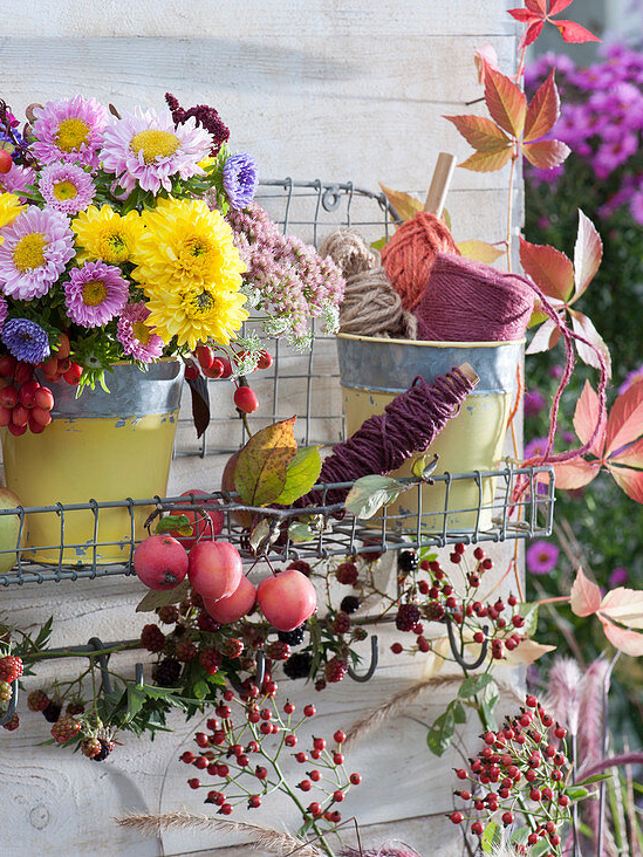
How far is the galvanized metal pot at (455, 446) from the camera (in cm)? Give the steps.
Opposite edges: (429, 340), (429, 533)
True size ≈ 12.5 cm
Apparent size = 533 − 340 = 193 px
Focal length ≈ 3770 px
Distance = focal length × true size ÷ apparent size = 3770 × 12.5 ÷ 193 = 244.2 cm
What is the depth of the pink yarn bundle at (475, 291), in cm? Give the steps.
Opposite edges: (420, 300), (535, 300)
True size ≈ 7.4 cm
Apparent size = 535 − 420 = 115 px
Distance = focal length × true size ÷ apparent size = 3770 × 7.4 ÷ 115 = 242.6 cm
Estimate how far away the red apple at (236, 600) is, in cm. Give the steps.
Opposite edges: (209, 615), (255, 588)
True size ≈ 3.4 cm
Apparent size = √((255 − 209)² + (615 − 588)²) = 53 px
Distance = focal length × true size ÷ apparent size = 3770 × 3.4 ÷ 53 = 241.8 cm
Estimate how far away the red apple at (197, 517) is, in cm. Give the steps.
Opposite edges: (190, 489), (190, 548)
True size ≈ 3.8 cm
Apparent size = 548 − 489 = 59 px
Distance = focal length × true size ÷ apparent size = 3770 × 3.8 ÷ 59 = 242.8 cm
